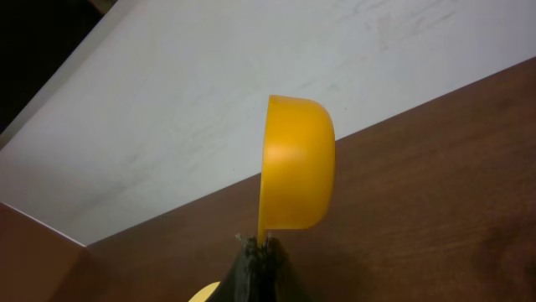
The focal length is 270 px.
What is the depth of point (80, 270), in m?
0.80
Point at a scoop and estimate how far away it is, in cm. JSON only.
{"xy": [298, 154], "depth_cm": 9.2}
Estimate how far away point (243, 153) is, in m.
0.56
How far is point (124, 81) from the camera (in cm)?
48.9
